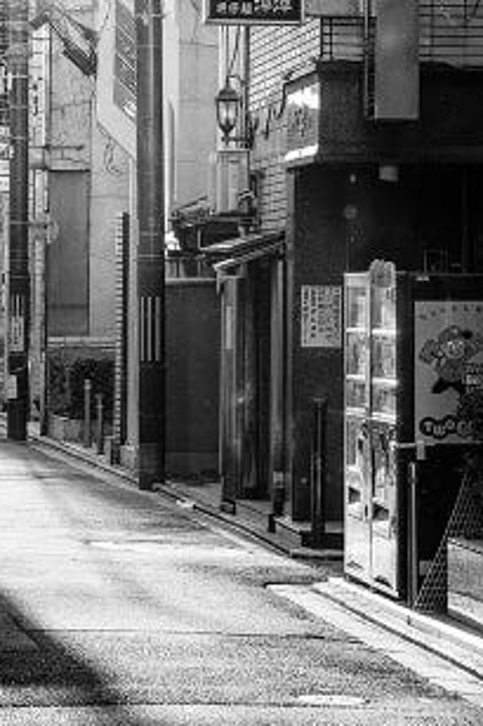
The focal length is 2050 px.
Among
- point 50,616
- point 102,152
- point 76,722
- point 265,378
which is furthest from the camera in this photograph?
point 102,152

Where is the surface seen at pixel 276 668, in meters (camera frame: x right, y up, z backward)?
(0.23, -1.99, -13.68)

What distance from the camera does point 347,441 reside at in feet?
62.2

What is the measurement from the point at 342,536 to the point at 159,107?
731 cm

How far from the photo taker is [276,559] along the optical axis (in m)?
20.3

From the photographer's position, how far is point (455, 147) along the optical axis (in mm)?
21891

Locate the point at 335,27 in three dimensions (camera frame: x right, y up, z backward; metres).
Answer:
(1.02, 3.60, -21.80)

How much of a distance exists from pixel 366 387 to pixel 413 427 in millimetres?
1109

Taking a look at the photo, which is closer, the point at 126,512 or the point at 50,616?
the point at 50,616

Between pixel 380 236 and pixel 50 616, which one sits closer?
pixel 50 616

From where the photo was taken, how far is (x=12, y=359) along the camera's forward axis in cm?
3687

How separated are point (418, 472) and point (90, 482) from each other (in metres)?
12.2

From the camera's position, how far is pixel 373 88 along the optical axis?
839 inches

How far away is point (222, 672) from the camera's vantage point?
13.4 meters

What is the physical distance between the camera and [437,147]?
2179 centimetres

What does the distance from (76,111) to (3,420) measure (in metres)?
7.49

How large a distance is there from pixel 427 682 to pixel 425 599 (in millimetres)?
2898

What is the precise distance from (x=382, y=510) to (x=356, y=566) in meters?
0.92

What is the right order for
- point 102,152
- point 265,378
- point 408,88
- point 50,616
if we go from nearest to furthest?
point 50,616, point 408,88, point 265,378, point 102,152

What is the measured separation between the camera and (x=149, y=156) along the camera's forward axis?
2614cm

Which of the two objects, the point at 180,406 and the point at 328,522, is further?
the point at 180,406

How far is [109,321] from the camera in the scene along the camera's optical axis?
4604 centimetres

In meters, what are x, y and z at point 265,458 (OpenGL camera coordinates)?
(0.29, -1.19, -25.92)
